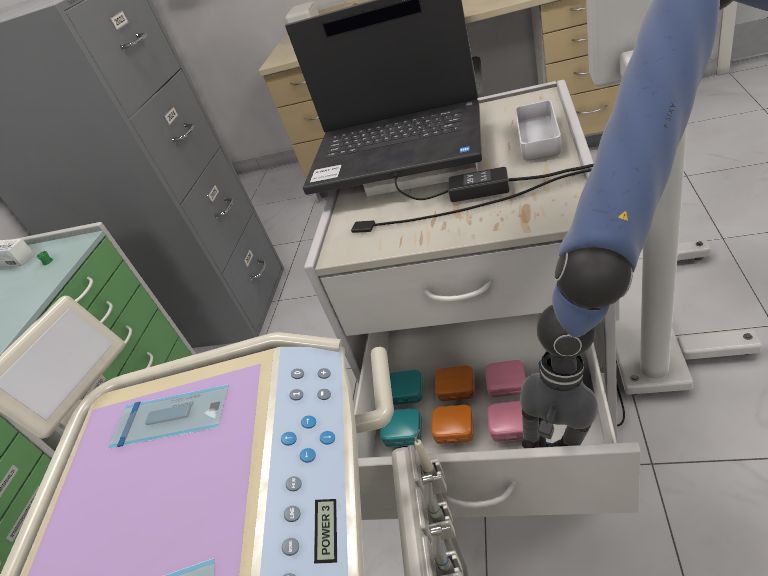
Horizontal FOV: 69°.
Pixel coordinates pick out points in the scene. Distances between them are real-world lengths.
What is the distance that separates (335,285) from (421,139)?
1.174 ft

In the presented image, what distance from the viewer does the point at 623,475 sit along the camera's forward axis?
2.686 feet

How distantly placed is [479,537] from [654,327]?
2.350ft

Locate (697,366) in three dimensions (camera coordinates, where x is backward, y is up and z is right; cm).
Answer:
(-164.9, -23.3, 93.1)

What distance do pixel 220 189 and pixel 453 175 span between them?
1344 millimetres

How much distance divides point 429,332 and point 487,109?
54.1 centimetres

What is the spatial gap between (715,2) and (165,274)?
191.2cm

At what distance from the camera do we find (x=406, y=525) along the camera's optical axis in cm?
71.7

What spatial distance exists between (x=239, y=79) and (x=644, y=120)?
2.96 m

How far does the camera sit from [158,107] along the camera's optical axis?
186.3cm

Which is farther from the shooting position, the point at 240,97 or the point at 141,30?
the point at 240,97

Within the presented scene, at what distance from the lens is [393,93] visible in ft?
3.99

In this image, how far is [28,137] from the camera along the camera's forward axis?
5.807ft

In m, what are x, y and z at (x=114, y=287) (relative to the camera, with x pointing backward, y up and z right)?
(-1.686, 0.002, -0.818)

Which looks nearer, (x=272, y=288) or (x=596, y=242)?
(x=596, y=242)

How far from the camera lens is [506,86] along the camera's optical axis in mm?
3076

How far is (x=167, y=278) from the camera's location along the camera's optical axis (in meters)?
2.12

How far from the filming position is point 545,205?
37.74 inches

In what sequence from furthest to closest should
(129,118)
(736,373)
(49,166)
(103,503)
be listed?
(49,166) → (129,118) → (736,373) → (103,503)

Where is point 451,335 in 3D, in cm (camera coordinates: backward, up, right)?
(-126.6, -10.8, 15.4)

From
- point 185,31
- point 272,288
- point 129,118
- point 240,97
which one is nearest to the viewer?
point 129,118

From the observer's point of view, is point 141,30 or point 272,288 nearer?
point 141,30

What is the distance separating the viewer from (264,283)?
243.0cm
